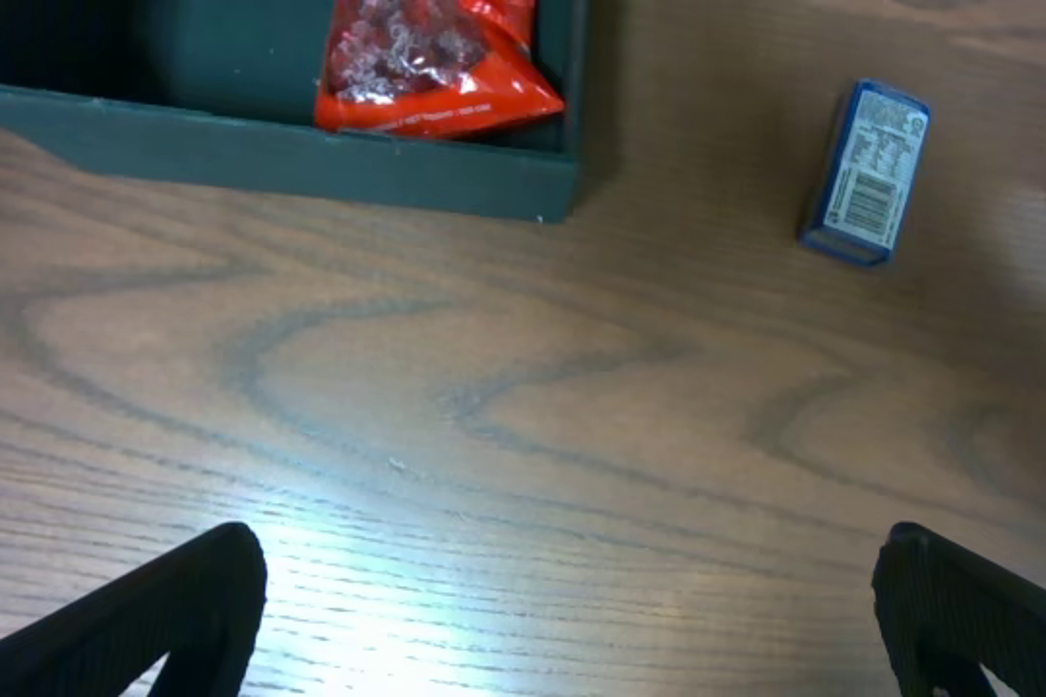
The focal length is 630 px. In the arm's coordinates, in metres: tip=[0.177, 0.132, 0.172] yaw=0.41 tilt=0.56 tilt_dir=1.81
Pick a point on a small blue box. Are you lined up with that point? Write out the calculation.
Small blue box: at (851, 231)
Where the gripper would land: (525, 476)
Offset right in the picture ~ 0.143 m
Offset up in the picture ~ 0.109 m
Picture right, in the arm's axes = (cos(yaw), sin(yaw)) = (cos(0.41), sin(0.41)) = (0.917, 0.399)
Picture up, in the arm's axes = (-sin(yaw), cos(yaw)) = (-0.399, 0.917)
Move = offset right * picture right + offset up * picture up = 0.143 * (0.917, 0.399) + 0.109 * (-0.399, 0.917) = (0.088, 0.157) m
New position = tip + move = (0.177, 0.132) + (0.088, 0.157) = (0.265, 0.289) m
Distance to move = sqrt(0.088**2 + 0.157**2) = 0.180 m
Lined up (within 0.02 m)? 0.180 >= 0.02, so no
